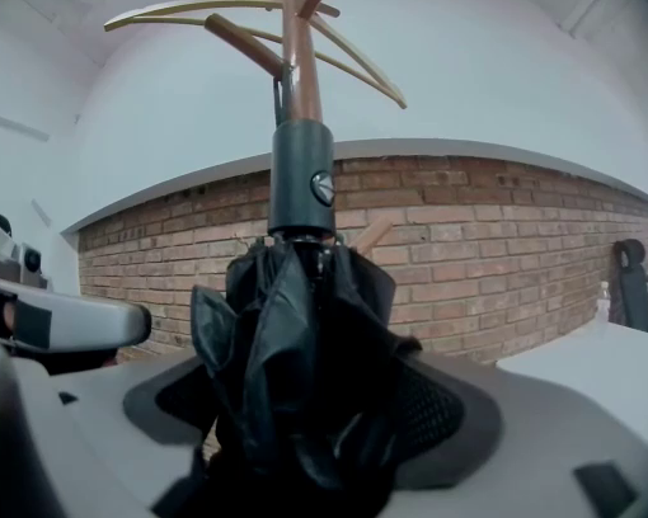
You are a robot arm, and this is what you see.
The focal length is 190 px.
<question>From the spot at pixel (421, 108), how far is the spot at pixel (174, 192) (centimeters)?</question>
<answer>About 89.7 cm.</answer>
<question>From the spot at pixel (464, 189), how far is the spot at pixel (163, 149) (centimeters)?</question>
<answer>About 101.6 cm.</answer>
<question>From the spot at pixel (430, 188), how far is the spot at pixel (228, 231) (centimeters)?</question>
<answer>About 66.7 cm.</answer>
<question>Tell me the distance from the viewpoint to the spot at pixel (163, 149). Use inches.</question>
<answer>About 18.6 in.</answer>
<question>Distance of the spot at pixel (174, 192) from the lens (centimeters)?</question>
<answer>About 61.4 cm.</answer>
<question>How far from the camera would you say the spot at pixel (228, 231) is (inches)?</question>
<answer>About 23.4 in.</answer>
